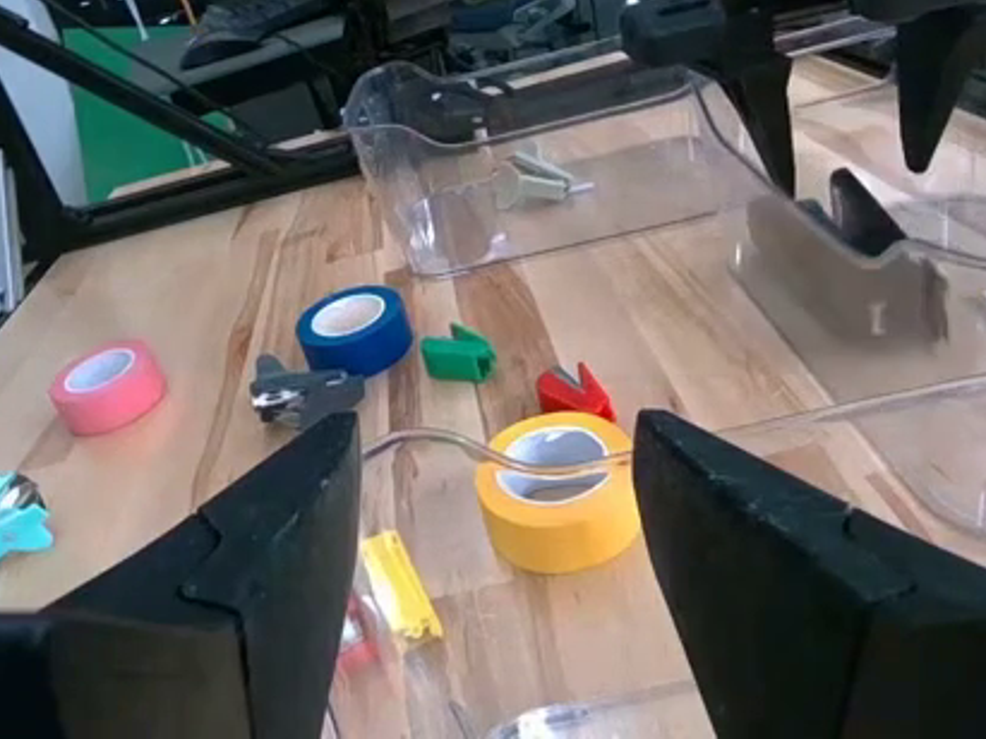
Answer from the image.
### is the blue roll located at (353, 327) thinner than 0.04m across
No.

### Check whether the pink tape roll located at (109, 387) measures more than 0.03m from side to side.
Yes.

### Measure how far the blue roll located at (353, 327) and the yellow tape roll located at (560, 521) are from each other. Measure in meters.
0.199m.

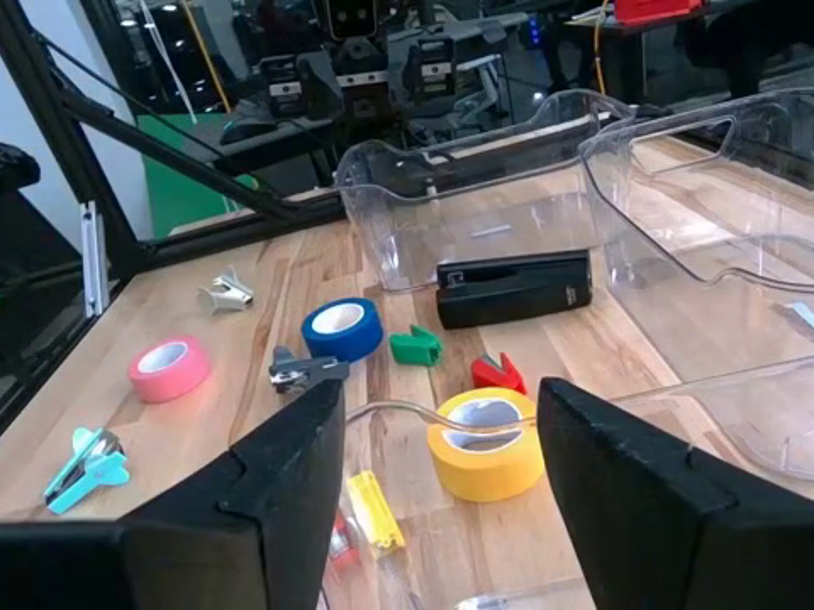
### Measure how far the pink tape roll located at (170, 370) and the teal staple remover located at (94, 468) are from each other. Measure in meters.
0.096m.

